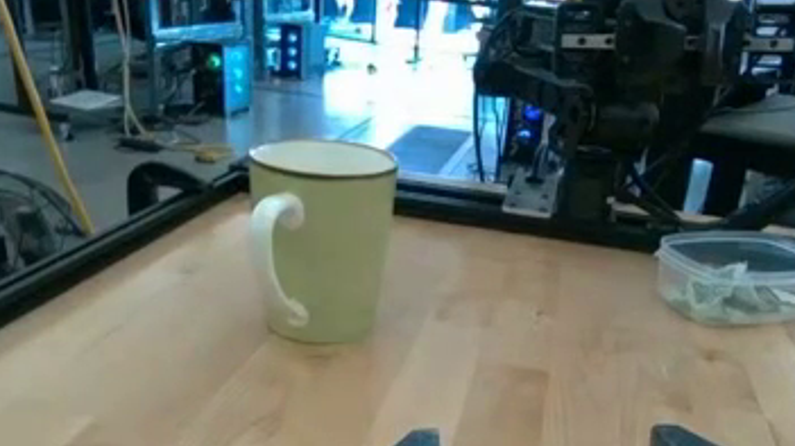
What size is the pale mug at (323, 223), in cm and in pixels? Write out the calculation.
Physical size ≈ 13.6 cm
Edge pixels: (323, 141), (323, 342)
Size in the image = 342 - 141 = 201 px
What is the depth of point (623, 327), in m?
0.568
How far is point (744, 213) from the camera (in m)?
0.726
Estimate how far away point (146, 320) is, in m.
0.492
